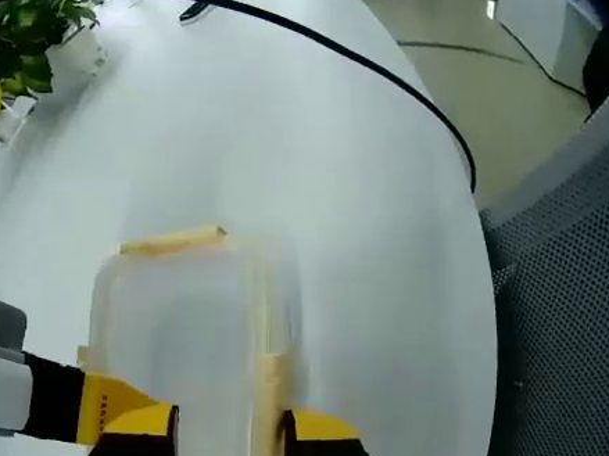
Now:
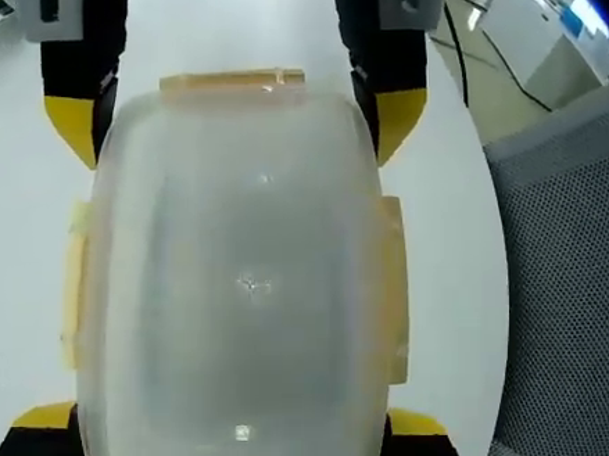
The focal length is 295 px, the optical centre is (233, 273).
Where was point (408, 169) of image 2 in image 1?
[380, 272]
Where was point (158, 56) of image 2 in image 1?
[158, 171]
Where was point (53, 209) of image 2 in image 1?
[89, 319]
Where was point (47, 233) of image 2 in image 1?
[86, 338]
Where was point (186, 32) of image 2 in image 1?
[180, 140]
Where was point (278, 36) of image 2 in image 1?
[258, 133]
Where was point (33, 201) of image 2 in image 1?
[74, 309]
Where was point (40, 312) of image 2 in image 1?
hidden
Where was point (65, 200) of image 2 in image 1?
[97, 313]
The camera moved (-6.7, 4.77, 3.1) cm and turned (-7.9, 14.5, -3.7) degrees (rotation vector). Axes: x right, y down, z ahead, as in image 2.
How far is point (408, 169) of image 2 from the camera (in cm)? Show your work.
Same point in image 1: (380, 272)
Lens distortion: too large to triangulate
Depth ≈ 16.4 cm
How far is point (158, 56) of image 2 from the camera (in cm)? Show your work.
Same point in image 1: (158, 171)
Lens distortion: too large to triangulate
Depth ≈ 20.4 cm
